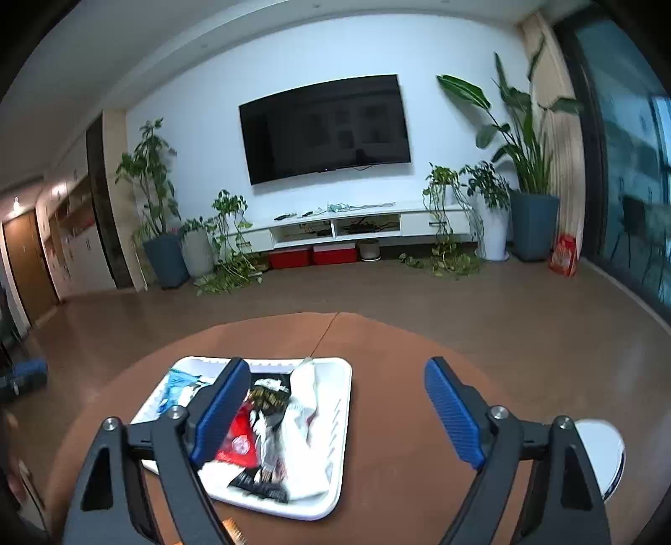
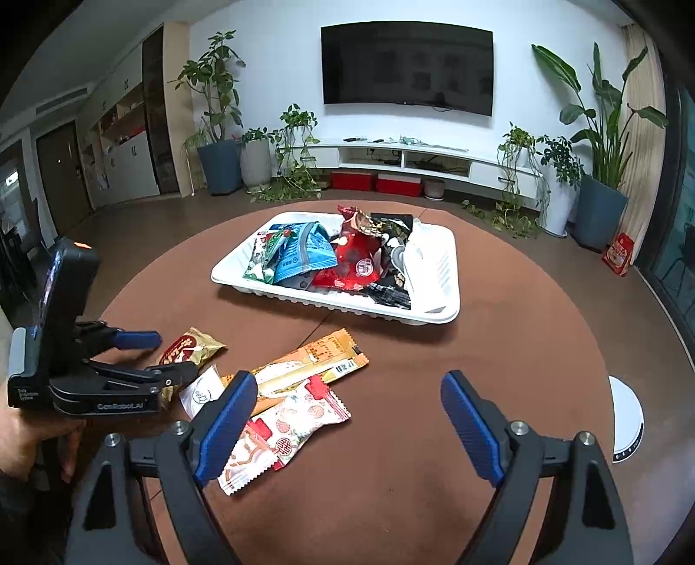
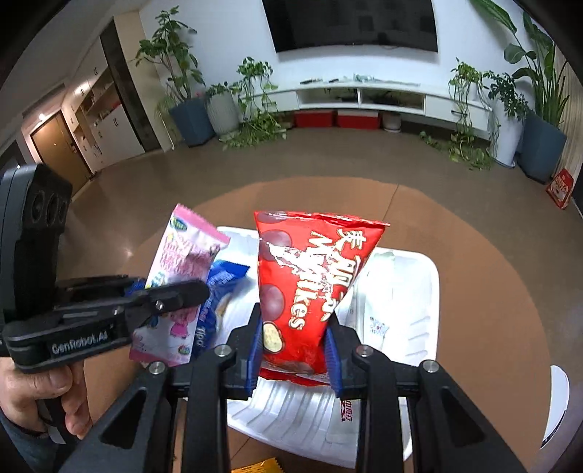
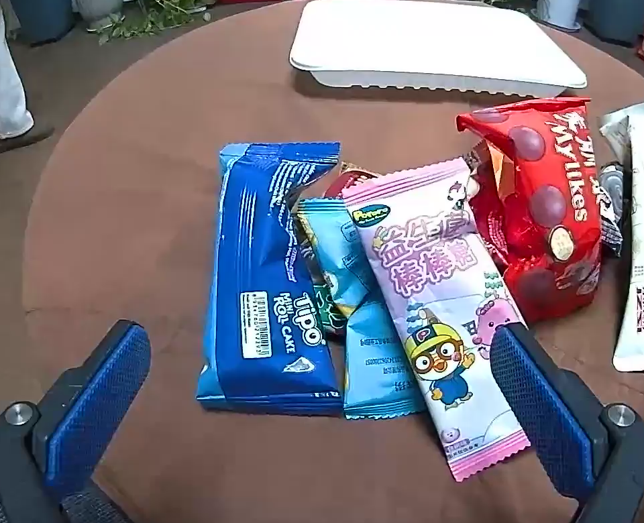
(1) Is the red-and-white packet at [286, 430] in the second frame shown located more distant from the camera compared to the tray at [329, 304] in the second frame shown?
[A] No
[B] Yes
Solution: A
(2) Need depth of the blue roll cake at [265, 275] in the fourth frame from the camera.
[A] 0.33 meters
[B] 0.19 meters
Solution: B
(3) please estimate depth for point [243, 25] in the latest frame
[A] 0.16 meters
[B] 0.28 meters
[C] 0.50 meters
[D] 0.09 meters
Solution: C
